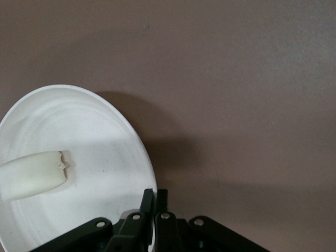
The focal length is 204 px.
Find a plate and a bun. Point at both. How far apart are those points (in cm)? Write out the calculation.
Plate: pixel (99, 136), depth: about 21.6 cm
Bun: pixel (32, 175), depth: about 21.0 cm
Difference across the image: about 7.9 cm
Depth difference = 21.6 - 21.0 = 0.6 cm
Total distance = sqrt(difference across the image^2 + depth difference^2) = sqrt(7.9^2 + 0.6^2) = 7.9 cm
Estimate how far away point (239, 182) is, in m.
0.19
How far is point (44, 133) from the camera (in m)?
0.24
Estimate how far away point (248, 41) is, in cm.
17.4
